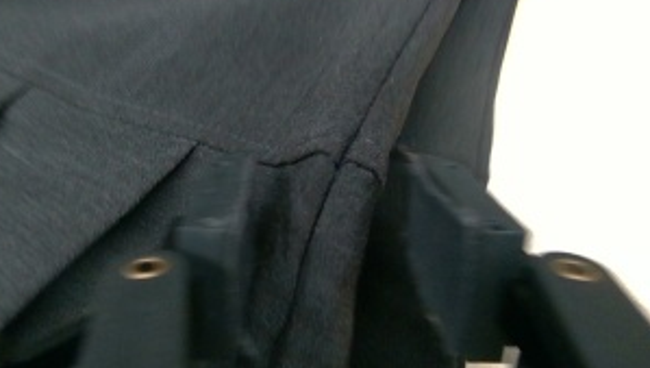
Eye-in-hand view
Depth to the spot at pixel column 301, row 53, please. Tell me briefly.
Close to 15.9 cm.

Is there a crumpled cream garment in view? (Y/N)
N

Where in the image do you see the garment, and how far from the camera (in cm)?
column 155, row 29, 16.6 cm

